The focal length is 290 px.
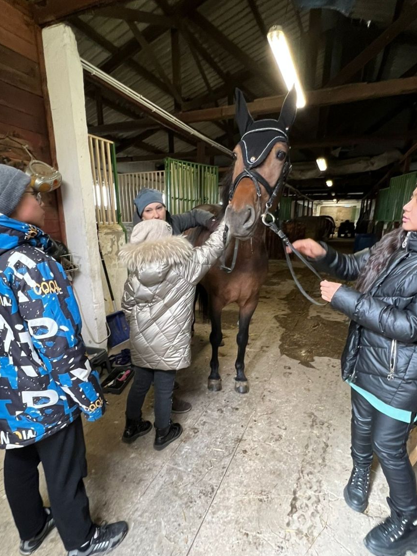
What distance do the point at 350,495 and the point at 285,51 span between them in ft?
14.2

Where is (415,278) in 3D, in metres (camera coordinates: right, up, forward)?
(0.79, -0.01, 1.11)

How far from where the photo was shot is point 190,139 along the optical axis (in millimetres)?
6730

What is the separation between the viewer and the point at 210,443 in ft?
6.35

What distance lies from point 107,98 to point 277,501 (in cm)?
789

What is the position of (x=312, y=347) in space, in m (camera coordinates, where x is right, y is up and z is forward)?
(1.32, -0.89, 3.57)

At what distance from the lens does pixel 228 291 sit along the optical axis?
262 cm

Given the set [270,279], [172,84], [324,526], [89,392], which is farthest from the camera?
[270,279]

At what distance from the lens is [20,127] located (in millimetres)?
2672

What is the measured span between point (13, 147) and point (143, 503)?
2.93 metres

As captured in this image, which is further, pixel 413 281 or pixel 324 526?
pixel 324 526

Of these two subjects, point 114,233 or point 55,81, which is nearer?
point 55,81

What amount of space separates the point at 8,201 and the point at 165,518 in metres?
1.63

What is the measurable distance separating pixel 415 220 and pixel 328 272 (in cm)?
51

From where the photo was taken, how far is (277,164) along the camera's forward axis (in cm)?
215

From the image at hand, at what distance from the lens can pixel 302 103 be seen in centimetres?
467

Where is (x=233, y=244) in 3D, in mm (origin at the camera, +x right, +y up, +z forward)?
(209, 263, 2452)

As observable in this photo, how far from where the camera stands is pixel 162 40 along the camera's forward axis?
5.58m

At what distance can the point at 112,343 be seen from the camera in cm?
350

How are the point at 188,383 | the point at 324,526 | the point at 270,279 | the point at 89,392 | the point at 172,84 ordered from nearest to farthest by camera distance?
the point at 89,392 → the point at 324,526 → the point at 188,383 → the point at 172,84 → the point at 270,279

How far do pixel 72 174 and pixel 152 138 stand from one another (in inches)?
294

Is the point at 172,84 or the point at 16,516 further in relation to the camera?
the point at 172,84

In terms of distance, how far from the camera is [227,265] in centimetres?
256
